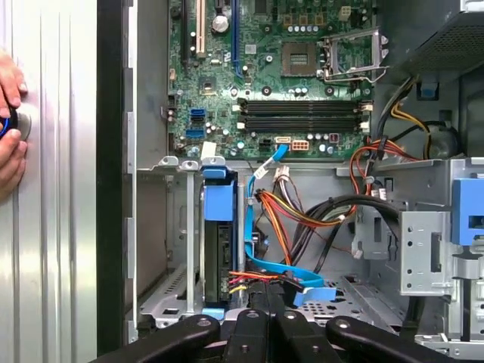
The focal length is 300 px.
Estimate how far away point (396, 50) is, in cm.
31.1
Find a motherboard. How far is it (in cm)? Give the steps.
Location: (269, 73)
Opposite edges: (169, 79), (373, 79)
Size in the image = 373 - 169 = 204 px
True size ≈ 24.2 cm
Distance from the camera = focal length × true size / size in the image = 300 × 24.2 / 204 = 35.6 cm
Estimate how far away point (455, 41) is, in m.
0.26
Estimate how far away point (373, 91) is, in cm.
36.2
